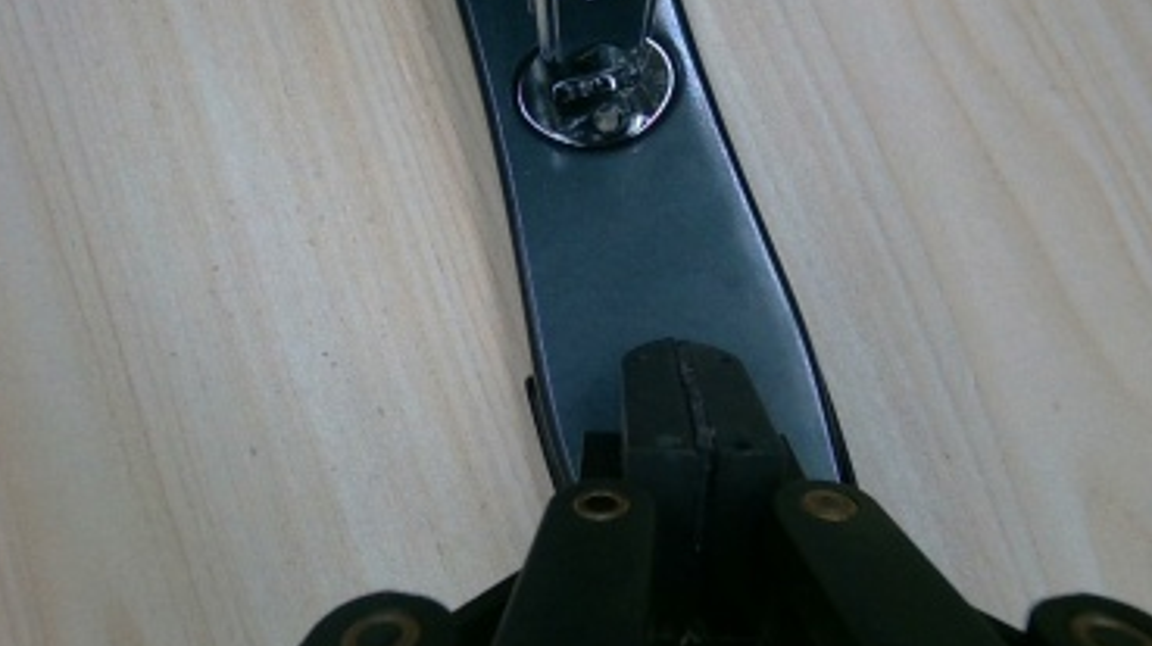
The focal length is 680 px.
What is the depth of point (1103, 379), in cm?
13.2
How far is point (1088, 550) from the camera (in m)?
0.127
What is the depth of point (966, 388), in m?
0.130
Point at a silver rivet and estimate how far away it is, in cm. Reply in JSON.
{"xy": [597, 88], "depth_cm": 11.4}
